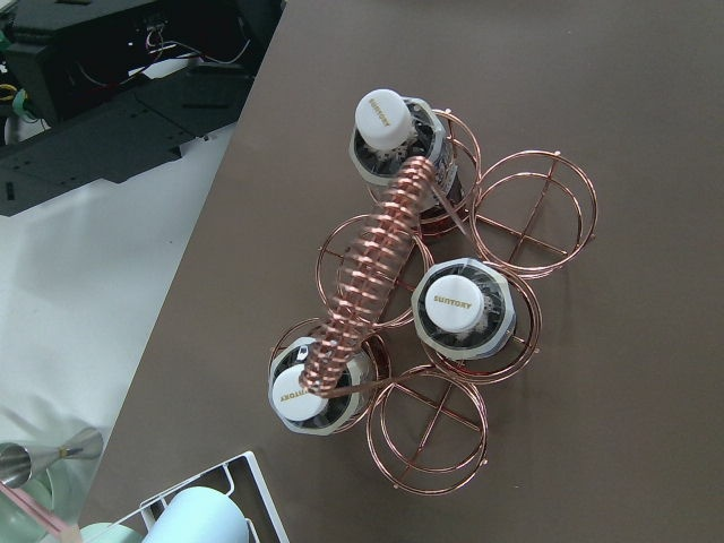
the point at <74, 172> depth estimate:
24.8 inches
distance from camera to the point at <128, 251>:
27.1 inches
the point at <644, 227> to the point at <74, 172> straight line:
24.4 inches
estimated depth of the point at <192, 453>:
21.1 inches
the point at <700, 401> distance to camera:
17.2 inches
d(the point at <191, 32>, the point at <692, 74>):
20.1 inches
